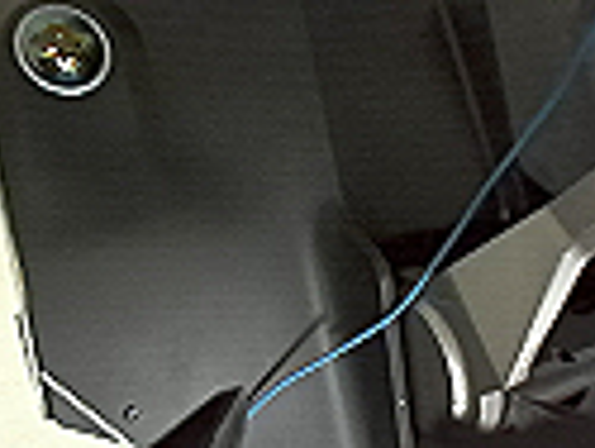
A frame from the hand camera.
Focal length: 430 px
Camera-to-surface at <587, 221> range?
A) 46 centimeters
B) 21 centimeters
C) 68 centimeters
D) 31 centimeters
B
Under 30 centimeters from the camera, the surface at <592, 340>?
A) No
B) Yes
B
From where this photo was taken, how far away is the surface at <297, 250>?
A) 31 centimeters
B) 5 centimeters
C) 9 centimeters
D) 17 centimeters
A
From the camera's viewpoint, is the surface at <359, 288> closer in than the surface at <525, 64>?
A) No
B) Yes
B
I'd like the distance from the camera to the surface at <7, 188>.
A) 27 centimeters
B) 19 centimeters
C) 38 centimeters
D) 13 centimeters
A
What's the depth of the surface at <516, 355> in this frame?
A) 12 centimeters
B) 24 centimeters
B
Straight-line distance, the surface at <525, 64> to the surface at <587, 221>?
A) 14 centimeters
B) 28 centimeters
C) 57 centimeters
B
